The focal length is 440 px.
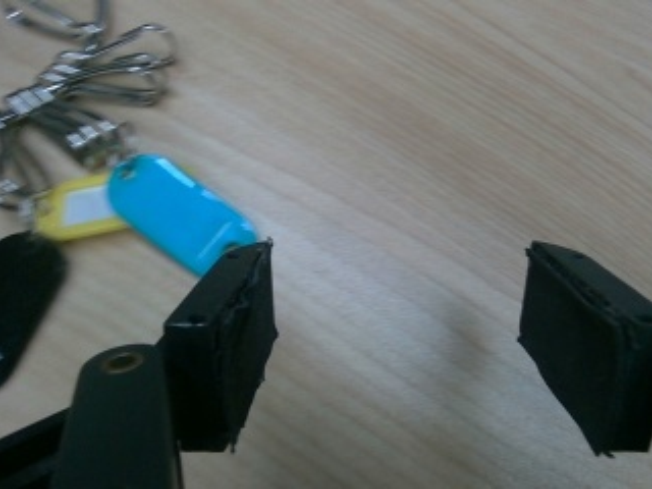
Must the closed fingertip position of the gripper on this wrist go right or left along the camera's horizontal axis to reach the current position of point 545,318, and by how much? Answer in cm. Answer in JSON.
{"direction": "right", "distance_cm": 2.6}

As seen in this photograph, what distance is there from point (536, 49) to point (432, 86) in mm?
43

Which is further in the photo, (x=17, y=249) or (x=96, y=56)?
(x=96, y=56)

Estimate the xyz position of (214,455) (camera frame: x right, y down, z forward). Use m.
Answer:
(-0.029, 0.055, 0.119)

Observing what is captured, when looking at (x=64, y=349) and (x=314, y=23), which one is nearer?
(x=64, y=349)

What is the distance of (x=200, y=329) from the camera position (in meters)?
0.068

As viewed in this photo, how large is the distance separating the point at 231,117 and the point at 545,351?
0.390 ft

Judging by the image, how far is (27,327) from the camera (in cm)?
12.9

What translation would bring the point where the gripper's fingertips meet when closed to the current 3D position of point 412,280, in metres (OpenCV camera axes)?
(0.008, 0.004, 0.021)

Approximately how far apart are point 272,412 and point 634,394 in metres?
0.087

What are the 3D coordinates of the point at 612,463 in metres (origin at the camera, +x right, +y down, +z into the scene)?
(0.078, 0.060, 0.115)

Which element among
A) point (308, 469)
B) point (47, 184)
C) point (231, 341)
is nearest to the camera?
point (231, 341)

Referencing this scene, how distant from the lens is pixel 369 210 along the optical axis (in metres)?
0.139

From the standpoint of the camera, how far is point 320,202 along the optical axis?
14.1cm

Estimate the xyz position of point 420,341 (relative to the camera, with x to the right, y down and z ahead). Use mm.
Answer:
(28, 28, 127)

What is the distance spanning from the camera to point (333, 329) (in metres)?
0.128

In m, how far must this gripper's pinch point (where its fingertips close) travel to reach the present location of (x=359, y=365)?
0.032

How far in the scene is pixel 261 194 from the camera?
0.142 m

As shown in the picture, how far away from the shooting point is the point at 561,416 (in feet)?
0.389

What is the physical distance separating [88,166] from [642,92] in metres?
0.191

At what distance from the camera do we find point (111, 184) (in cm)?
13.8

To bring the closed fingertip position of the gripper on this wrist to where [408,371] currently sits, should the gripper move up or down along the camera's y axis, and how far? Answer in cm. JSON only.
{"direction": "down", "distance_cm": 3.0}

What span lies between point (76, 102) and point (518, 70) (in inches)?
6.03

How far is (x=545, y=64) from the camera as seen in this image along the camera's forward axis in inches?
6.09

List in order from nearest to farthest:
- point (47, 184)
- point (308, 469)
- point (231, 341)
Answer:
point (231, 341), point (308, 469), point (47, 184)

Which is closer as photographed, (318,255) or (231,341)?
(231,341)

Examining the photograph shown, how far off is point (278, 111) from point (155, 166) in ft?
0.142
